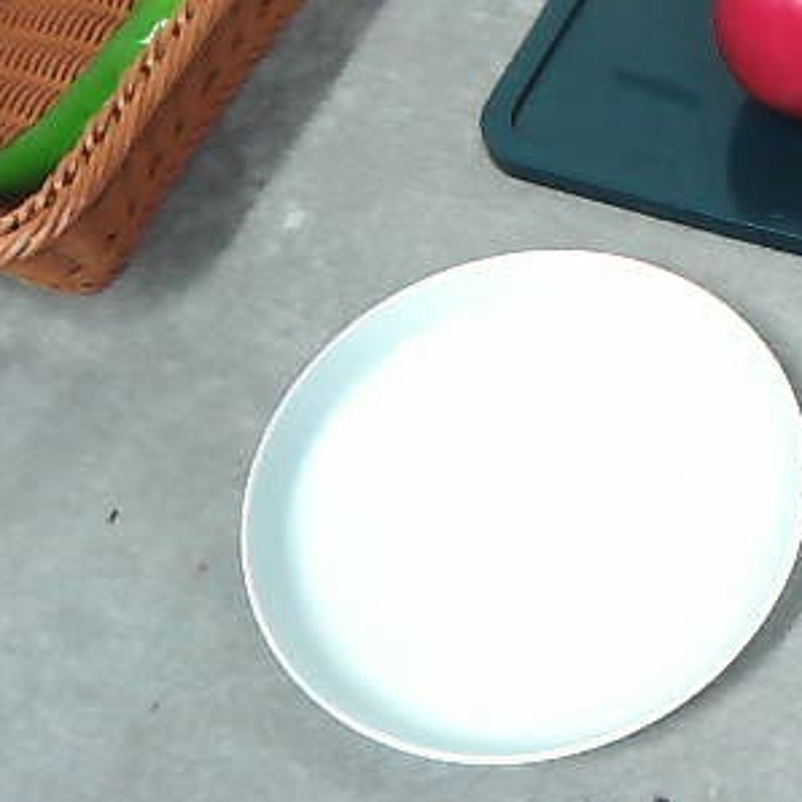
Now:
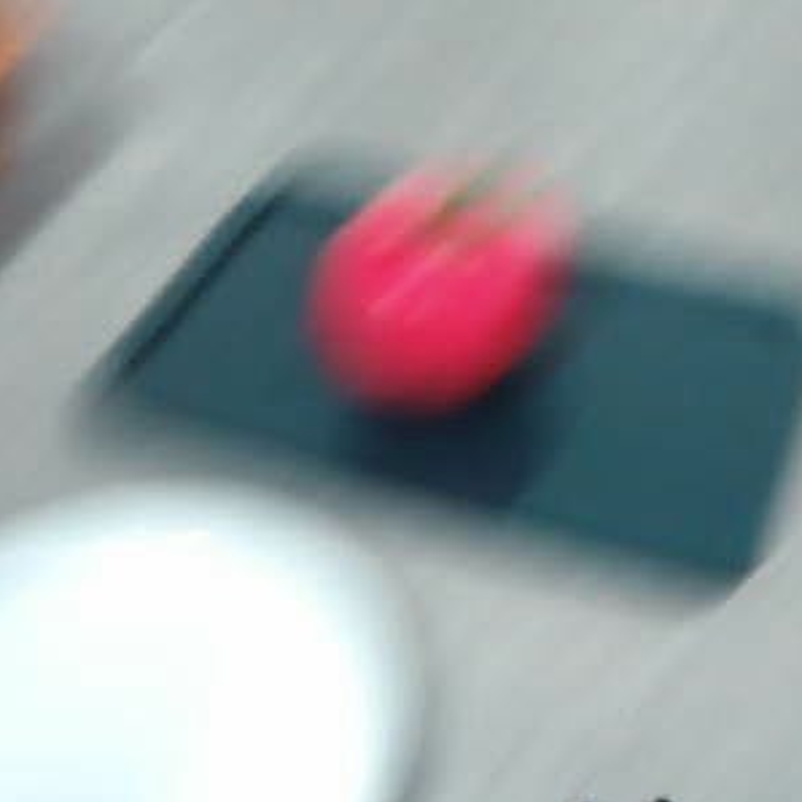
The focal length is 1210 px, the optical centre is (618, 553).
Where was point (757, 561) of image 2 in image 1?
out of view
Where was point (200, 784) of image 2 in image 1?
[618, 514]
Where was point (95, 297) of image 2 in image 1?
[475, 25]
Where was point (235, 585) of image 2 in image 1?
[636, 323]
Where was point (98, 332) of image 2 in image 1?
[481, 63]
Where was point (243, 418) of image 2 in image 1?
[629, 149]
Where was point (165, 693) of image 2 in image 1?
[579, 428]
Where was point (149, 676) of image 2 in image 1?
[563, 412]
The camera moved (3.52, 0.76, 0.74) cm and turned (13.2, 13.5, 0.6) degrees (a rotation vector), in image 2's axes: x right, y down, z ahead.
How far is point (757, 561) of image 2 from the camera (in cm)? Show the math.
In image 1: out of view, so can't triangulate
Estimated depth ≈ 43.5 cm
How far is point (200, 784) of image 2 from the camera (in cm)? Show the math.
In image 1: (618, 514)
Lens distortion: small
With the camera's turn undone = (618, 514) rotated by (-13.2, -13.5, -0.6) degrees = (324, 802)
Shift in x = 324 − 200 = 124 px
Pixels from centre = 324 − 618 = -294 px
Depth = (focal length × move right − pixels from centre × move ahead) / shift = (1210 × 3.52 − (-294) × 0.74) / 124 = (4259.2 − (-217.56)) / 124 = 4476.76 / 124 = 36.1 cm
